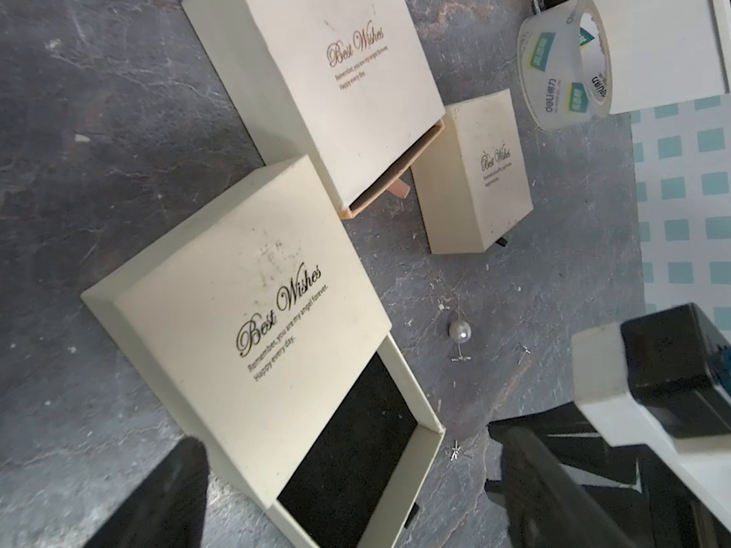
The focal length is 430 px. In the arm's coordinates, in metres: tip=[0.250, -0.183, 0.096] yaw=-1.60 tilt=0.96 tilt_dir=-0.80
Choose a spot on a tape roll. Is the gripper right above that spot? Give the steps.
Tape roll: pixel (561, 36)
Spot straight below the gripper: (237, 416)
Error right in the image ~ 0.287 m
Error up in the image ~ 0.232 m
Image right, in the arm's axes = (cos(yaw), sin(yaw)) = (cos(-1.60), sin(-1.60)) = (-0.029, -1.000)
Image up, in the arm's axes = (-sin(yaw), cos(yaw)) = (1.000, -0.029)
Move = error right * image right + error up * image up = 0.287 * (-0.029, -1.000) + 0.232 * (1.000, -0.029) = (0.224, -0.294) m
Target = tip + move = (0.250, -0.183) + (0.224, -0.294) = (0.474, -0.477) m
Length of the move = sqrt(0.224**2 + (-0.294)**2) = 0.370 m
Lined up (within 0.02 m)? 0.370 >= 0.02, so no
